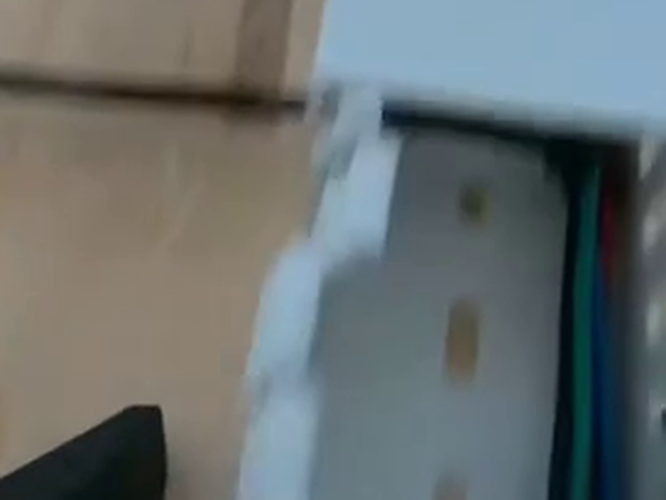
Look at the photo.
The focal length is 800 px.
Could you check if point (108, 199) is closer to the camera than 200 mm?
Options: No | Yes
Yes
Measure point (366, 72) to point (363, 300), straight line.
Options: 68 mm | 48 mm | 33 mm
33 mm
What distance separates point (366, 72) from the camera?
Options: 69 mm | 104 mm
104 mm
